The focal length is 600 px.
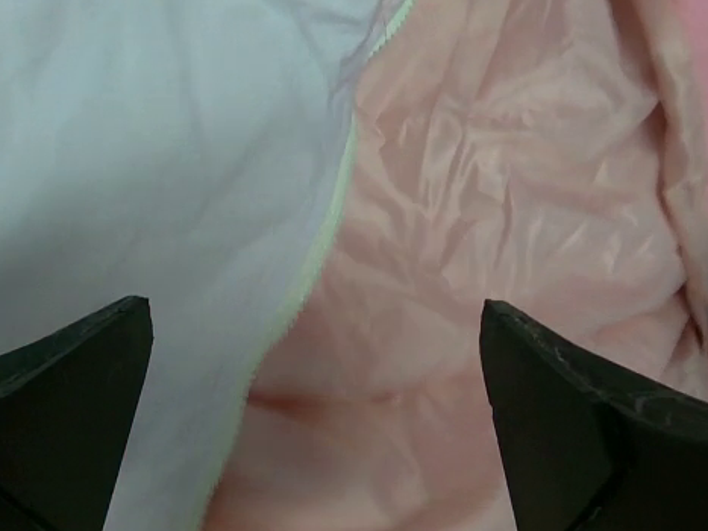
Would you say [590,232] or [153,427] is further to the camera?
[590,232]

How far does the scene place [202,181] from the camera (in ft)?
0.721

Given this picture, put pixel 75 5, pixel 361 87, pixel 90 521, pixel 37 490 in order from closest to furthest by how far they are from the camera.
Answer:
1. pixel 37 490
2. pixel 90 521
3. pixel 75 5
4. pixel 361 87

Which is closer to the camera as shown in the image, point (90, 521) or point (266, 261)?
point (90, 521)

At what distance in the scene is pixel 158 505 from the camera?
20.6 centimetres

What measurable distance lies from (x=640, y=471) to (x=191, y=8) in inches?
8.31

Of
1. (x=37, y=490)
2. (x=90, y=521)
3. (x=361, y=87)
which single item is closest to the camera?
(x=37, y=490)

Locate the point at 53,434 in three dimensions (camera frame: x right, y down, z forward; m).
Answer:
(-0.051, 0.029, 0.099)

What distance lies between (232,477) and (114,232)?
0.100 metres

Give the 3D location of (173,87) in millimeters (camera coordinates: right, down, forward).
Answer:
(-66, -66, 214)

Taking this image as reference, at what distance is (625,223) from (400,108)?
142mm

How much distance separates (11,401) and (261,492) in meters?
0.156

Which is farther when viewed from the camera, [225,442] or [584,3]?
[584,3]

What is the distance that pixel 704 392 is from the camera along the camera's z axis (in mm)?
378

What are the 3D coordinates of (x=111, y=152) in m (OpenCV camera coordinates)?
(-0.085, -0.040, 0.204)

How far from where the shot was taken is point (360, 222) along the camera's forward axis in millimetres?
280

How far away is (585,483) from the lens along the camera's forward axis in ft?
0.287

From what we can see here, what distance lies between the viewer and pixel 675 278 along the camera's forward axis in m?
0.346

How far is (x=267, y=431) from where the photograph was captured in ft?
0.760

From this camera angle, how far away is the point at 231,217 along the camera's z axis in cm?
22.4

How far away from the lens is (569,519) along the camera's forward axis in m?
0.094

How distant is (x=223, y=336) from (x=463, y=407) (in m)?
0.120

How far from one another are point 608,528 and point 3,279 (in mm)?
194
